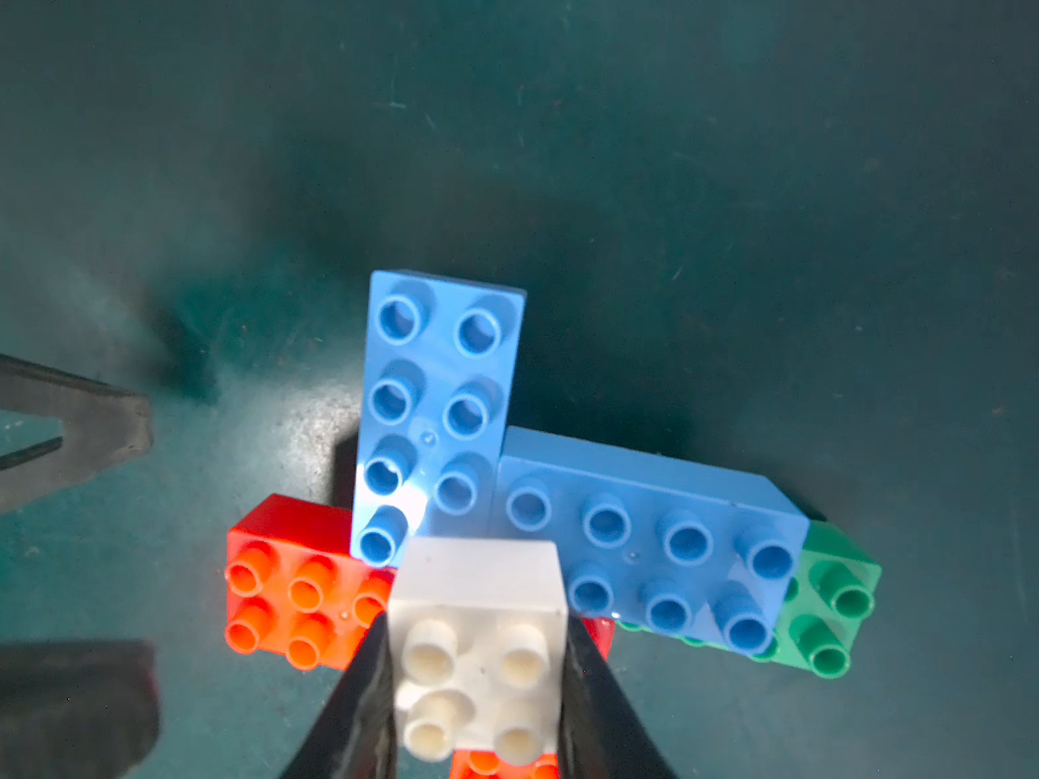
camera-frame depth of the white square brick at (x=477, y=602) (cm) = 7.8
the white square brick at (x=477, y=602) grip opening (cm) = 3.1
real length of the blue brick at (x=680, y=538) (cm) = 6.6
